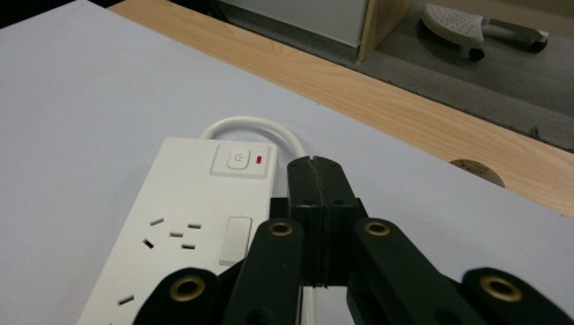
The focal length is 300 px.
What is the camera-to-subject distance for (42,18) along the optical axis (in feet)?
1.294

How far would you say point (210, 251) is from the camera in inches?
6.44

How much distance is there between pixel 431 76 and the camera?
1.346 metres

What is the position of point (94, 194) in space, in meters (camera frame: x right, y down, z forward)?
(-0.143, 0.024, 0.218)

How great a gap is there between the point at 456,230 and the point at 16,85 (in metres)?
0.426

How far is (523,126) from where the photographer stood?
3.738ft

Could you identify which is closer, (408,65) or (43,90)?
(43,90)

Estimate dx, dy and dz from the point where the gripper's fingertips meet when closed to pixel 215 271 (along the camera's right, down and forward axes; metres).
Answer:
(-0.046, 0.052, 0.044)

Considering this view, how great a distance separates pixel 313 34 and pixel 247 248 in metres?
1.466

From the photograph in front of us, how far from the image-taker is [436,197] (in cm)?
21.5

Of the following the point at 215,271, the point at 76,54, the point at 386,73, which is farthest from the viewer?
the point at 386,73

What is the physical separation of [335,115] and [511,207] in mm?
151

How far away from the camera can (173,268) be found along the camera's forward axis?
0.158 meters

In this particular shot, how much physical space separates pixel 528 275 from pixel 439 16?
1.675 m

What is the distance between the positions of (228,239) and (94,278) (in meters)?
0.090

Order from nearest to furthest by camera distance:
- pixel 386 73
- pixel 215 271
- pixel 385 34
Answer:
pixel 215 271, pixel 386 73, pixel 385 34

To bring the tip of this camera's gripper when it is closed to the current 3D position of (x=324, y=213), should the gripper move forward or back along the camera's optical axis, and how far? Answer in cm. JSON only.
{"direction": "back", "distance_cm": 3.5}

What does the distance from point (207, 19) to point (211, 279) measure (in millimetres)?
459

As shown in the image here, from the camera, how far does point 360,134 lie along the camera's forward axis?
10.00 inches

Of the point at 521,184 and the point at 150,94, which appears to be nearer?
the point at 521,184

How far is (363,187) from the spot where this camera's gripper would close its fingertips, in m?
0.119

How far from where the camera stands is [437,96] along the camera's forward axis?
1.254 meters

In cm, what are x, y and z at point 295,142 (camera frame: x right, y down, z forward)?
(0.7, -1.4, 22.1)

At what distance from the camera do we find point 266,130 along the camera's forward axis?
256 mm

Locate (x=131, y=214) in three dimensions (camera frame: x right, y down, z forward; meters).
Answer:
(-0.094, 0.032, 0.179)

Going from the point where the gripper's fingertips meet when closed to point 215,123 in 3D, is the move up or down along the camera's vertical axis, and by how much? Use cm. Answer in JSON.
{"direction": "up", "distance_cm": 3.9}

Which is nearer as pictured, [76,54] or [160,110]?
[160,110]
